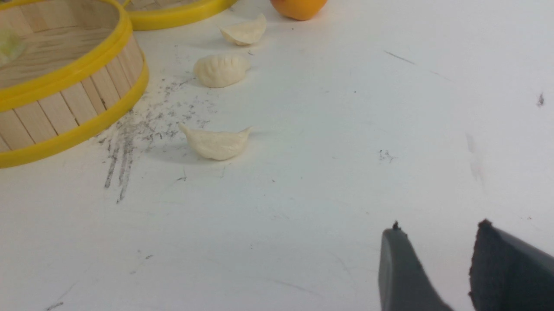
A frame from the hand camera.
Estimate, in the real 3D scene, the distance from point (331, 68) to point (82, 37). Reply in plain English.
Looks like 0.288 meters.
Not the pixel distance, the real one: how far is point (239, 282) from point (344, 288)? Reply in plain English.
roughly 0.063 meters
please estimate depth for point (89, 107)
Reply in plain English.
The depth is 0.352 meters.
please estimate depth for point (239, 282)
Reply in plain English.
Looks like 0.239 meters.
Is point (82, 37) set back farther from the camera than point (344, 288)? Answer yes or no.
yes
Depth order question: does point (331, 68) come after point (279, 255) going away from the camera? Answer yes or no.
yes
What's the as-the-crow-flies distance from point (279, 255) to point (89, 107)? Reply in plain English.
Around 0.227 meters.
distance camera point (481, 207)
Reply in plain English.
It's roughly 0.257 meters from the lens.
